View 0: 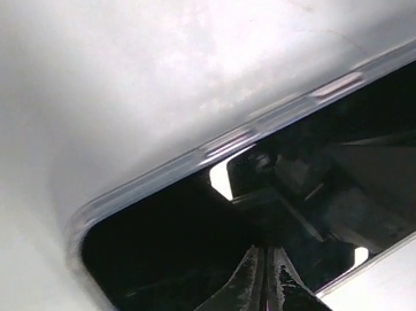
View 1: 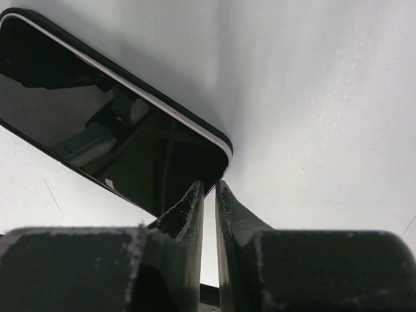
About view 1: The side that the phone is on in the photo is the left.
